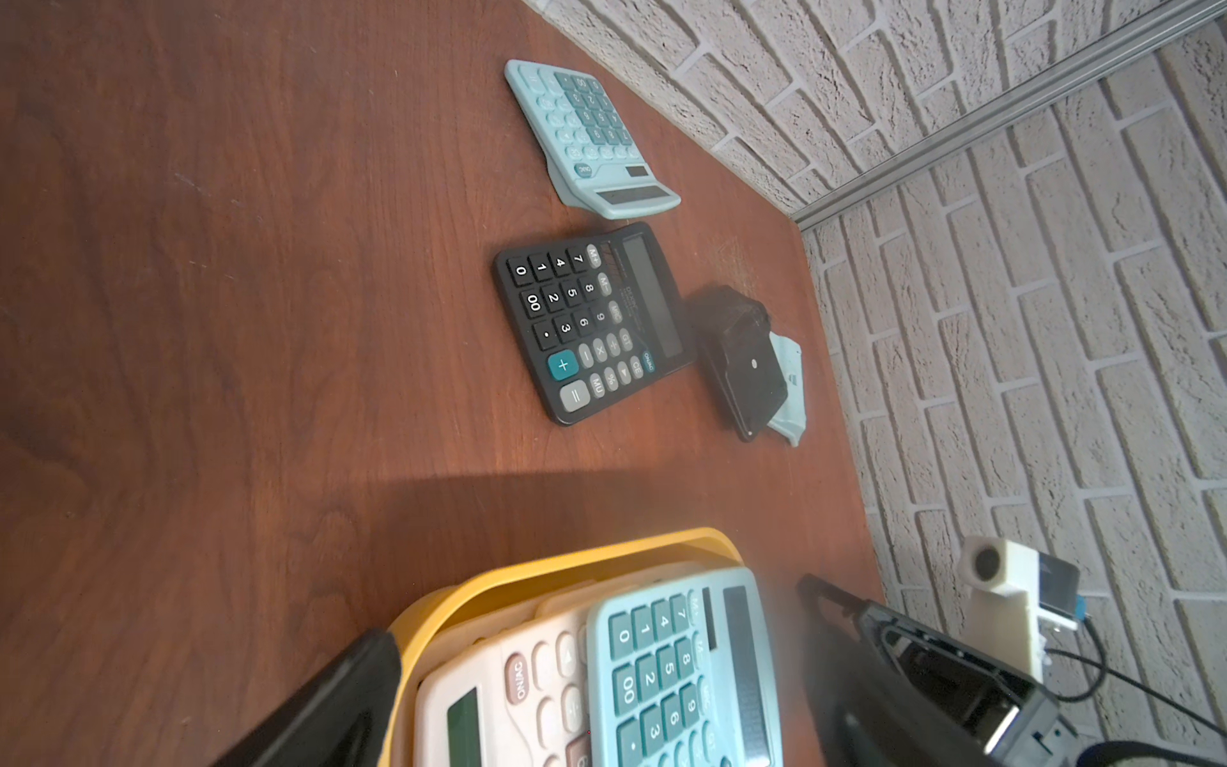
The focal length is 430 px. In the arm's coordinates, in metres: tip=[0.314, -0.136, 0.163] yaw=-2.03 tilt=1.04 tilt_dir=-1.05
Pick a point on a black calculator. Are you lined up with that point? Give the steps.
Black calculator: at (590, 291)
Where the gripper would land, going straight down: (425, 605)
Gap right in the image ≈ 0.110 m
Gap up in the image ≈ 0.188 m
Image right, in the arm's axes = (cos(yaw), sin(yaw)) = (cos(-2.03), sin(-2.03)) = (-0.443, -0.896)
Image up, in the arm's axes = (-sin(yaw), cos(yaw)) = (0.896, -0.443)
Move = gap right × image right + gap up × image up = 0.110 × (-0.443, -0.896) + 0.188 × (0.896, -0.443) = (0.120, -0.182) m
Target = tip + move = (0.314, -0.136) + (0.120, -0.182) = (0.434, -0.318) m
Length of the move = √(0.120² + (-0.182)²) = 0.218 m
Lined up (within 0.02 m)? 0.218 ≥ 0.02, so no
